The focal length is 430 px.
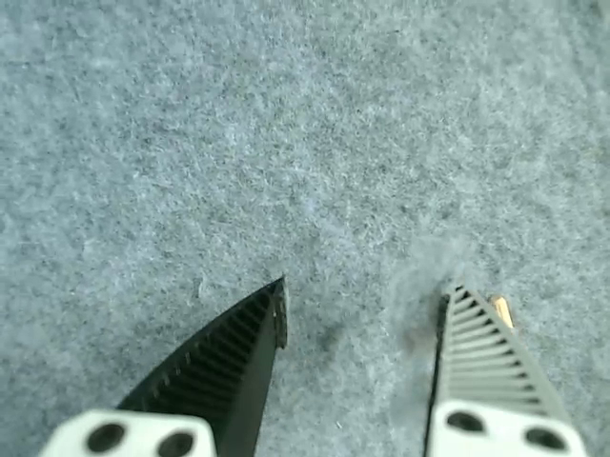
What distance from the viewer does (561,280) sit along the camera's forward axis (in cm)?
15.8

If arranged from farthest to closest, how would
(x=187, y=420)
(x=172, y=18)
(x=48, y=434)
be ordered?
(x=48, y=434) → (x=172, y=18) → (x=187, y=420)

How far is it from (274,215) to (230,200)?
0.016m

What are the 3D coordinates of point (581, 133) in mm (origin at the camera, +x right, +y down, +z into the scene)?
(96, -33, 150)

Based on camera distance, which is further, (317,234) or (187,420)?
(317,234)

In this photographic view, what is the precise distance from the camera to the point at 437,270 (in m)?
0.155

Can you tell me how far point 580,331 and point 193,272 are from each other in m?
0.145

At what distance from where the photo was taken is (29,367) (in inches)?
6.09

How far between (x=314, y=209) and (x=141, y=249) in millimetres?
61

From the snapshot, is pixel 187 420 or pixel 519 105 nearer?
pixel 187 420

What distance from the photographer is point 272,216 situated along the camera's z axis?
14.9 cm

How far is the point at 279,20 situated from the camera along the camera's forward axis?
13.9 centimetres

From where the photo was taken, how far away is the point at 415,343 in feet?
0.521

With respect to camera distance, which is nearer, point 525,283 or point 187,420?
point 187,420

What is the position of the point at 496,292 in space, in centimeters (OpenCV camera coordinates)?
(7.0, 2.3, 15.7)

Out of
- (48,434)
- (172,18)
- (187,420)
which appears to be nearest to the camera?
(187,420)

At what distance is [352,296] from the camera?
15.5cm

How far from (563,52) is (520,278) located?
79 millimetres

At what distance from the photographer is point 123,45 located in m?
0.138

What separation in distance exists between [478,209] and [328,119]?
0.062 m

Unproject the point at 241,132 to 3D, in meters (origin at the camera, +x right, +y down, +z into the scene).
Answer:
(-0.021, -0.032, 0.144)

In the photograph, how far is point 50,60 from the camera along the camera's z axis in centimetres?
13.7

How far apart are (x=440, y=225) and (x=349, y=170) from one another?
38 mm
